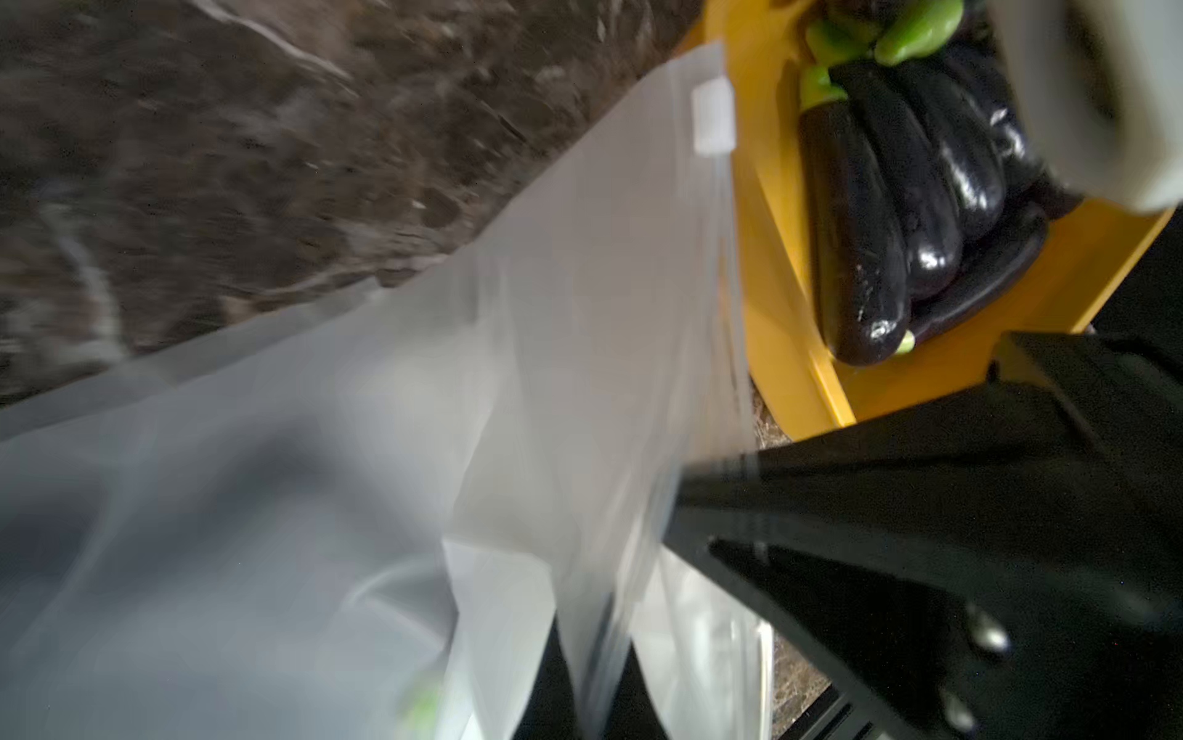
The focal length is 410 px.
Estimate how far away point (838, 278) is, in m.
0.231
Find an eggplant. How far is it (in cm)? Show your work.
Pixel: (926, 209)
Edge pixels: (865, 61), (946, 285)
Apparent size = sqrt((946 - 865)**2 + (285 - 61)**2) = 238 px
Actual size ~ 12.7 cm
Distance from the camera = focal length * actual size / apparent size = 410 * 12.7 / 238 = 21.9 cm
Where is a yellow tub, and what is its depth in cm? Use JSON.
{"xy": [1069, 286], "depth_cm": 26.6}
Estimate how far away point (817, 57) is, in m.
0.239
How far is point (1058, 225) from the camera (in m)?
0.299
